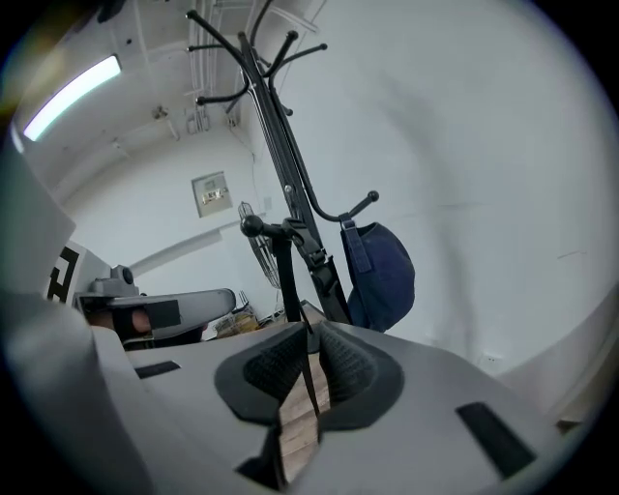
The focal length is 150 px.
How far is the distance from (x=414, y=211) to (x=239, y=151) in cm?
248.5

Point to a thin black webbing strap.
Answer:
(288, 289)

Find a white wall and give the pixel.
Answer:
[484, 175]

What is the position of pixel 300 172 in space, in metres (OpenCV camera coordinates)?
(-0.020, -0.130, 0.239)

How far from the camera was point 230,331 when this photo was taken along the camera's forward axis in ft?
5.712

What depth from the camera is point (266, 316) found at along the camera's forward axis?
6.892ft

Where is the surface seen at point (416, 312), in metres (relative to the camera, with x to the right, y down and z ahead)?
(0.472, 0.296, 0.548)

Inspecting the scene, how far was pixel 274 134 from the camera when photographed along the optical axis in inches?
8.87

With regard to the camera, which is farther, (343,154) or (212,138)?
(212,138)

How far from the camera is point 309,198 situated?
0.807 feet

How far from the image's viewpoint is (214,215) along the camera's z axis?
178.4 centimetres

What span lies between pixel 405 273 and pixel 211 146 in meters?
2.765

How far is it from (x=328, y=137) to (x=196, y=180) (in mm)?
2029

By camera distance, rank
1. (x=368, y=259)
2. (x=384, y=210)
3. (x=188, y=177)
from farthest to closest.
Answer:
(x=188, y=177)
(x=384, y=210)
(x=368, y=259)

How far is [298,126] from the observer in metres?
0.832

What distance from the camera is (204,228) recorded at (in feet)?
5.670

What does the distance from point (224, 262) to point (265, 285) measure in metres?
0.679

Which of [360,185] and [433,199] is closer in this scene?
[433,199]

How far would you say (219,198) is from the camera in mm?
1811
